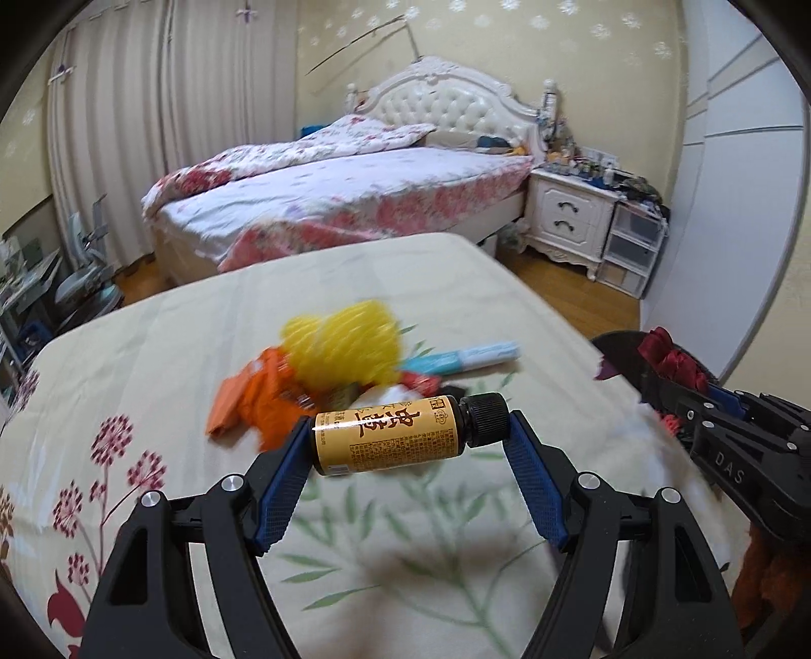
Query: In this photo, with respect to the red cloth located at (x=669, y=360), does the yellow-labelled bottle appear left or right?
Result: left
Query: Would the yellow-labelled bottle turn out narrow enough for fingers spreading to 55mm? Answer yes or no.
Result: yes
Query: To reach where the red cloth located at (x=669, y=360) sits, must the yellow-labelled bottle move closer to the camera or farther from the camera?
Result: farther
